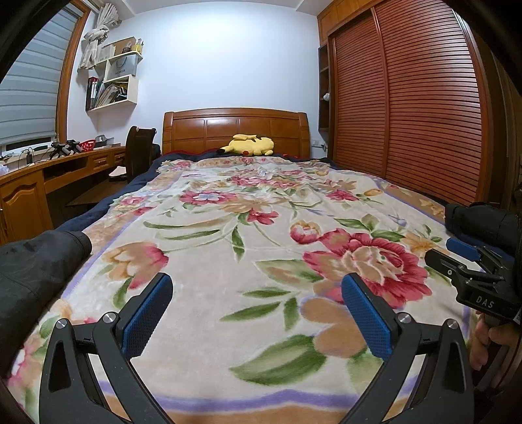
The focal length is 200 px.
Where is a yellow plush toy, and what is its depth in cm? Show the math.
Pixel: (250, 145)
Edges: (228, 143), (274, 146)
Size in pixels = sqrt((274 - 228)^2 + (146 - 143)^2) = 46 px
Actual size ≈ 38.6 cm
Distance from the camera = focal length * actual size / size in pixels = 200 * 38.6 / 46 = 167.8 cm
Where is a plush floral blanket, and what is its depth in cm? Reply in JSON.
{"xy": [228, 235], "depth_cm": 42.8}
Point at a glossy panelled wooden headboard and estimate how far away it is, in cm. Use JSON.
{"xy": [235, 129], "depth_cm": 171.5}
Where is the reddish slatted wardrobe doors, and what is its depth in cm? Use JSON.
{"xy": [408, 98], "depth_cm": 70.3}
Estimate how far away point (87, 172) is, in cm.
101.4
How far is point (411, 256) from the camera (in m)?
0.330
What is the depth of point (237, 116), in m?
1.702
